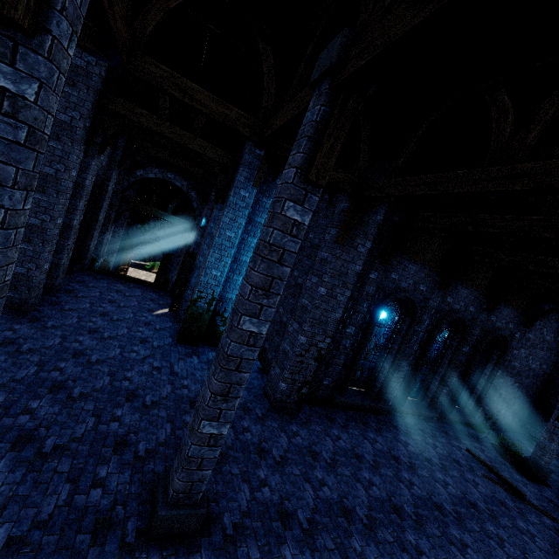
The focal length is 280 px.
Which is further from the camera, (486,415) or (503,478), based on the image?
(486,415)

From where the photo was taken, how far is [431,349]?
11.6 metres

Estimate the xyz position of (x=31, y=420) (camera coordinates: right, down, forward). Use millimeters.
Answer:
(-4556, 2587, 5125)

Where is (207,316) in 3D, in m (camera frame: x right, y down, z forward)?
(-2.67, 1.37, 10.34)

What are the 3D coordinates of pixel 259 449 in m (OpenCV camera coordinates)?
(-0.47, 4.03, 6.62)

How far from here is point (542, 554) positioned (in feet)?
22.5

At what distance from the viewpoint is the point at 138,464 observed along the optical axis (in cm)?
510

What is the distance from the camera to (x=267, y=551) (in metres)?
4.50

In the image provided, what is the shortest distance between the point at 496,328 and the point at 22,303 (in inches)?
691

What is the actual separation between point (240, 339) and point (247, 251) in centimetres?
702

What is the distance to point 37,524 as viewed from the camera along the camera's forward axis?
3729 mm

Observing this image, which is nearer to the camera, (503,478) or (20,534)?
(20,534)

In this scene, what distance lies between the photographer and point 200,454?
13.3 ft

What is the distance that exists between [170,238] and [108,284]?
540 inches

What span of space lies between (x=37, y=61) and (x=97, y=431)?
231 inches

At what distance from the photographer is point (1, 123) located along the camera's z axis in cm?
251

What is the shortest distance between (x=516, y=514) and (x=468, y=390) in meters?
5.75

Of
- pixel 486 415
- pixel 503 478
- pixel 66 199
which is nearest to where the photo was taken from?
pixel 66 199

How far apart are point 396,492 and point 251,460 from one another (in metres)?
3.84

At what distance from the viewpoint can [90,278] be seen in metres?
13.2

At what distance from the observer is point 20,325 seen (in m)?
7.71

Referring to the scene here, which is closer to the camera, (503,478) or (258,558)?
(258,558)

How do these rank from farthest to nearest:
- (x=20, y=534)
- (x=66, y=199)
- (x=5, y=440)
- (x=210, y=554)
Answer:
(x=66, y=199) > (x=5, y=440) > (x=210, y=554) > (x=20, y=534)
